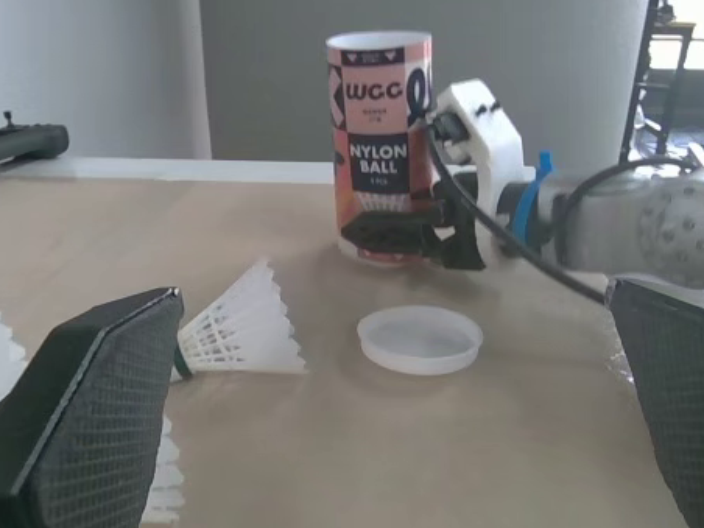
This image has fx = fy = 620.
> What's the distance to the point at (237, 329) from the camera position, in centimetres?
31.0cm.
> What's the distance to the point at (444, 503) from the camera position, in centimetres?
23.3cm.
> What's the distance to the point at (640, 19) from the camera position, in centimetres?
107.1cm.
